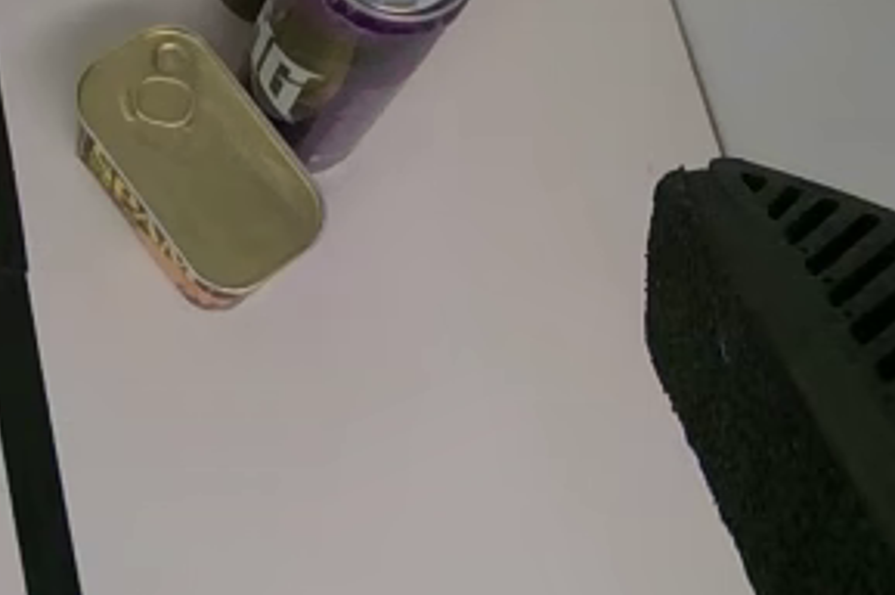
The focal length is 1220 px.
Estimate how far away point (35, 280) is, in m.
0.46
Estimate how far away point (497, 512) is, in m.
0.47
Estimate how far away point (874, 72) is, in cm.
45.1
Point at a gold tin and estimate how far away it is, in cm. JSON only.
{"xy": [181, 150], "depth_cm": 43.7}
